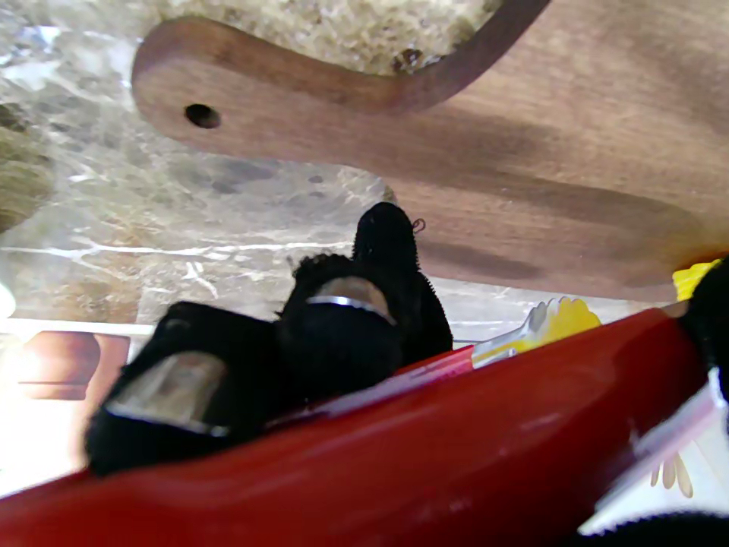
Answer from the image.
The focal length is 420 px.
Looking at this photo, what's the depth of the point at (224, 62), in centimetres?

It's roughly 11 cm from the lens.

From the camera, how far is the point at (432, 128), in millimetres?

I'd say 124 mm.

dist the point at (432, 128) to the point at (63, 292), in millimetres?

~314 mm

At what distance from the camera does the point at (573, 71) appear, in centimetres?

It's about 10 cm away.

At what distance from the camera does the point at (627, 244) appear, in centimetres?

About 20 cm from the camera.

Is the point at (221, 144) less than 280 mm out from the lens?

Yes

